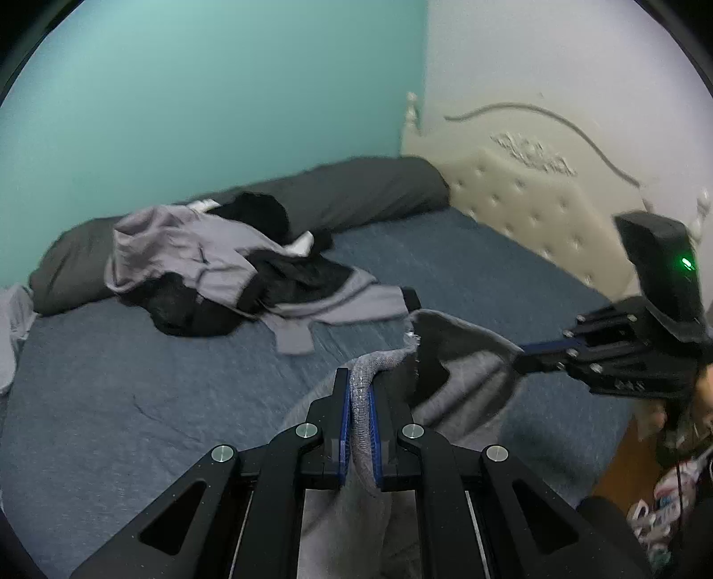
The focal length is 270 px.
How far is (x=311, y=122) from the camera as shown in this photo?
904 mm

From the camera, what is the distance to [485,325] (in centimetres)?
62.0

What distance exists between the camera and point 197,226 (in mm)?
586

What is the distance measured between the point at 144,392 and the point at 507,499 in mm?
625

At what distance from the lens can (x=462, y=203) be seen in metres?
1.08

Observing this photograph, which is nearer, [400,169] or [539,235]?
[539,235]

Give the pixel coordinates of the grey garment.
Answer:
[464, 356]

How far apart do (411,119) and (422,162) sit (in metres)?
0.25

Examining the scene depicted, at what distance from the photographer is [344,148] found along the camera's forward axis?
1.05 metres

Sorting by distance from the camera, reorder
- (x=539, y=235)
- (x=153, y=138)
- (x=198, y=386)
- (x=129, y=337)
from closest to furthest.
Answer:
(x=198, y=386) → (x=129, y=337) → (x=153, y=138) → (x=539, y=235)

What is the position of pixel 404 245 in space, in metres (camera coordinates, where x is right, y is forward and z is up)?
(0.163, 0.919, 0.191)

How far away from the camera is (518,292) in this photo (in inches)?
28.28

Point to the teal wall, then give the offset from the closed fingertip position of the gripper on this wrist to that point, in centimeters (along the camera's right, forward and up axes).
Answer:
(223, 89), offset (-46.1, 51.2, 76.2)

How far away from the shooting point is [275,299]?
1.984 feet

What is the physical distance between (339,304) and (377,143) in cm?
88.9

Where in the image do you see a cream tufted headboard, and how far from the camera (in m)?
[535, 209], 0.817 m

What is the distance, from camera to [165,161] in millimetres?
684

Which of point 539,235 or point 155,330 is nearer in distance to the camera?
point 155,330

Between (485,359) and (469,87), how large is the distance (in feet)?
3.91

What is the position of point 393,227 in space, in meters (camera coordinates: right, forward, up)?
(0.139, 1.019, 0.279)

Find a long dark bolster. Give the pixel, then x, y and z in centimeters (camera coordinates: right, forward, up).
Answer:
(366, 192), at (3.4, 97.4, 40.9)

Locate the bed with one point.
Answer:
(178,401)
